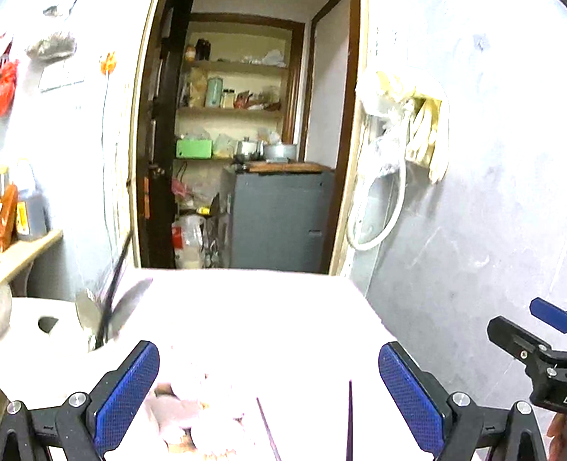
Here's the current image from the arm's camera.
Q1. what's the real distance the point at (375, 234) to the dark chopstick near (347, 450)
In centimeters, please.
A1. Approximately 74.8 centimeters.

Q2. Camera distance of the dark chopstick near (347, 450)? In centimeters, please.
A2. That's 18.3 centimeters.

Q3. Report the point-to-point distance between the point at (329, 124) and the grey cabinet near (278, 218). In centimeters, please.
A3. I'd say 65.2 centimeters.

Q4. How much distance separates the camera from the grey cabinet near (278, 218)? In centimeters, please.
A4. The grey cabinet near (278, 218) sits about 116.5 centimeters away.

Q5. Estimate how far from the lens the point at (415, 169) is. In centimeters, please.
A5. 70.2 centimeters from the camera.

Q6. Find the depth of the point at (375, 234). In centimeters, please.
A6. The point at (375, 234) sits about 86.1 centimeters away.

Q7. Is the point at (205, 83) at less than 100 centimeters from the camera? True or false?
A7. false

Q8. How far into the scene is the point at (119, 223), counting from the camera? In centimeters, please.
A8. Its depth is about 67.2 centimeters.

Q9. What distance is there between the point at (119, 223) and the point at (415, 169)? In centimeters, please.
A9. About 88.1 centimeters, straight-line.

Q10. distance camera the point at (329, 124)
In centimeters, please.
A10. Its depth is about 138.5 centimeters.

